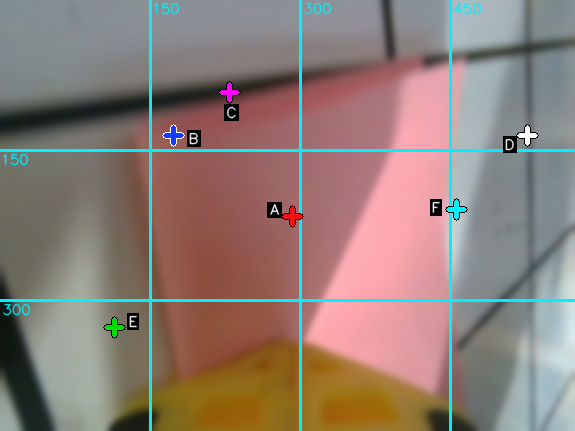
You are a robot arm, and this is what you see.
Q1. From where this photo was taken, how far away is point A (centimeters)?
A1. Roughly 9.4 centimetres

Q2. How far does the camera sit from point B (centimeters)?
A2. Roughly 7.4 centimetres

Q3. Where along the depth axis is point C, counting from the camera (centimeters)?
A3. Roughly 8.1 centimetres

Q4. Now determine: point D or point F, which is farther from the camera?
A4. Point D

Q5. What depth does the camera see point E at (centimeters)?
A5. Roughly 7.0 centimetres

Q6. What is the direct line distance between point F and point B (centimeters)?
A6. Roughly 10.7 centimetres

